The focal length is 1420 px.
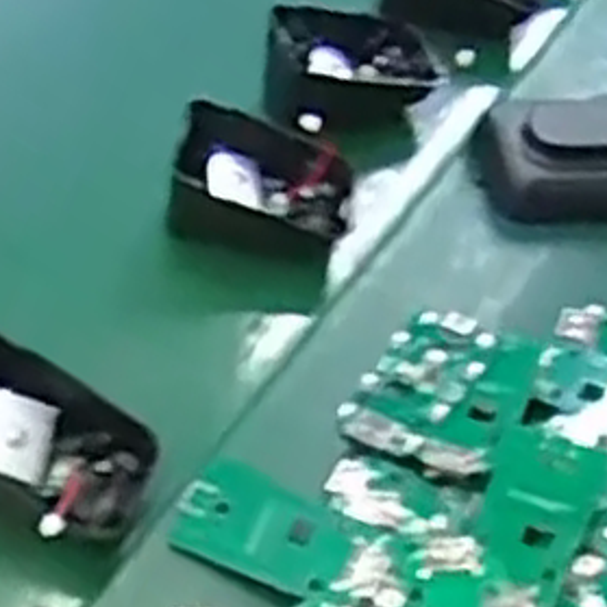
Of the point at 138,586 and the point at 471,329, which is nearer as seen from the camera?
the point at 138,586

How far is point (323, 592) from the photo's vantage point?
0.422 meters

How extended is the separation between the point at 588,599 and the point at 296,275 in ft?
0.523

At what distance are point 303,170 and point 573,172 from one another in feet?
0.323

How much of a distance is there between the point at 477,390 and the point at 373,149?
14.2cm

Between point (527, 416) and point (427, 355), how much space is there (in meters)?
0.037

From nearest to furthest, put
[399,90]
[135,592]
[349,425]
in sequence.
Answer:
[135,592] < [349,425] < [399,90]

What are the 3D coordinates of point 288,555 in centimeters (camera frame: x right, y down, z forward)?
(-0.5, 7.5, 43.3)

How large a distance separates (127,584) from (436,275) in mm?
164

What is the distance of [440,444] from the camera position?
46.1 centimetres

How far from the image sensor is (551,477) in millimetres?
450

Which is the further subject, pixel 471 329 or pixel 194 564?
pixel 471 329

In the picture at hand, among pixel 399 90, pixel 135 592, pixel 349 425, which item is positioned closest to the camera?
pixel 135 592

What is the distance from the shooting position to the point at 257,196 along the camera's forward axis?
52.4 centimetres

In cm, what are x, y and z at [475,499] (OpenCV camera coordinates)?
(5.2, 6.0, 45.3)

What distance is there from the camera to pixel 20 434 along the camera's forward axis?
1.447 ft

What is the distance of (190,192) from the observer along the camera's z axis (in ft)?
1.637

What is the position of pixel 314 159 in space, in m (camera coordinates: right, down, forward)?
(0.004, -0.053, 0.528)

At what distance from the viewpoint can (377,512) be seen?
44.3 centimetres

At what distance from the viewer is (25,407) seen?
44.4 centimetres

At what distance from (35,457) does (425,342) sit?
139mm

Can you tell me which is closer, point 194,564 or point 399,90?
point 194,564

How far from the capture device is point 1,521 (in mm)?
450
